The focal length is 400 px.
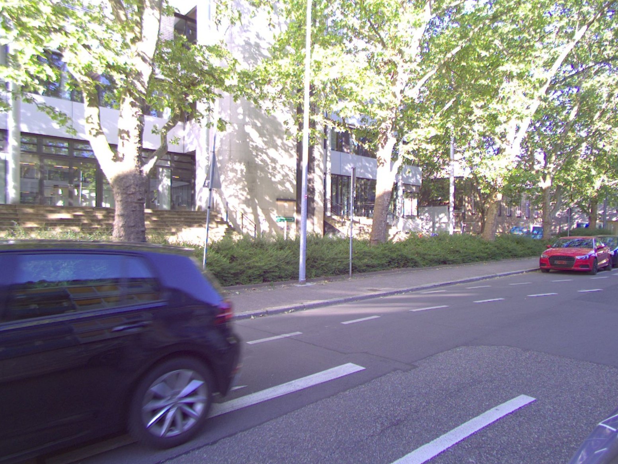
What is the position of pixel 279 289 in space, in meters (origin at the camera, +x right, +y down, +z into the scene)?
(-0.73, 1.33, 9.54)

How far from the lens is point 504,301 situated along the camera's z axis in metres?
8.72

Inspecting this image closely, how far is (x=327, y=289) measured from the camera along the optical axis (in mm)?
9736

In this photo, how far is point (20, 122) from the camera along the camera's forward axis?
1678cm

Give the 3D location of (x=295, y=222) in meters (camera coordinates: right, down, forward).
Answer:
(-0.76, -0.51, 21.02)

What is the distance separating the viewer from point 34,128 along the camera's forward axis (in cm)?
1712

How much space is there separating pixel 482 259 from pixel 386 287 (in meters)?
9.32

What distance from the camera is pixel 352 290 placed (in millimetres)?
9891

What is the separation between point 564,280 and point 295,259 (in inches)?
339

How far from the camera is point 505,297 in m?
9.25

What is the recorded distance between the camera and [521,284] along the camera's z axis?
11.7 metres

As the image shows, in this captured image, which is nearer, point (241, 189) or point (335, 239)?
point (335, 239)

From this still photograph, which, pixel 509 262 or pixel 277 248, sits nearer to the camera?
pixel 277 248

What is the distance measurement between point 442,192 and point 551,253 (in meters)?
27.7

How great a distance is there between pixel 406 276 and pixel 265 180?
31.8ft

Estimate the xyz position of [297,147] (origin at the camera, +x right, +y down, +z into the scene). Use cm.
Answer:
(-61, -438, 2118)

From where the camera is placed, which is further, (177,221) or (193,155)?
(193,155)

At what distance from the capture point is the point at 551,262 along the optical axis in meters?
15.7

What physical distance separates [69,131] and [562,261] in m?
17.2

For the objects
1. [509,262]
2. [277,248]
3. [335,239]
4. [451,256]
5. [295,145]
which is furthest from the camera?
[295,145]

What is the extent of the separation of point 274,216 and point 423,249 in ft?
25.7

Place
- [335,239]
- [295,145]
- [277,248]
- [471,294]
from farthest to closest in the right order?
[295,145]
[335,239]
[277,248]
[471,294]

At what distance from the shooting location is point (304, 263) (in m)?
10.6
